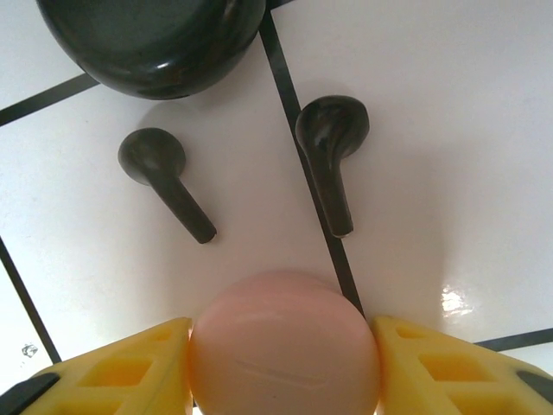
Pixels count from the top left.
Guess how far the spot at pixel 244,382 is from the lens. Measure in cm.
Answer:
7.8
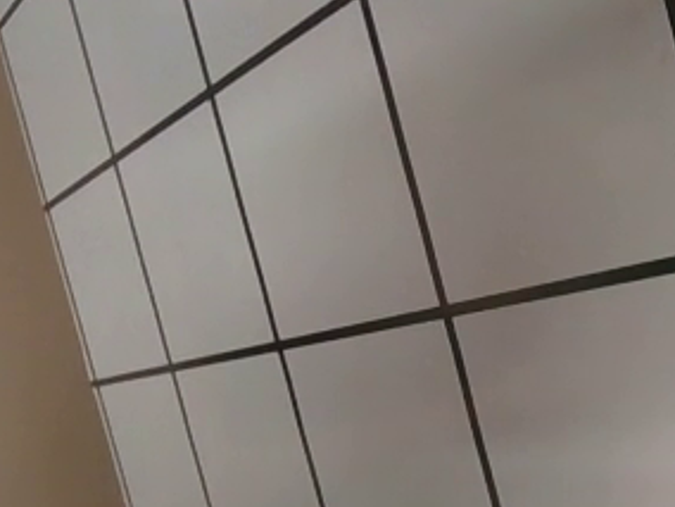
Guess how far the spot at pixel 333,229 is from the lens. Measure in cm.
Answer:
32.2
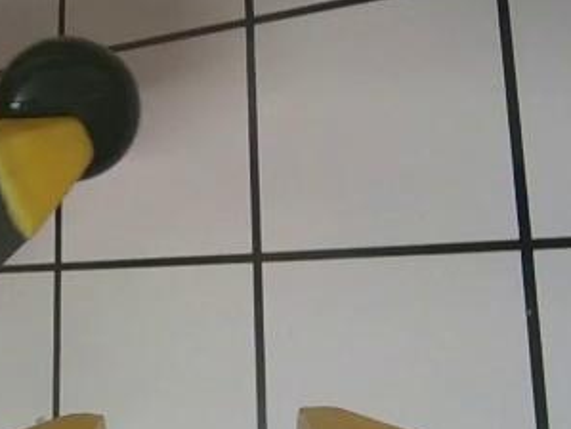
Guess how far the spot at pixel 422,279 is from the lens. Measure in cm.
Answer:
28.3
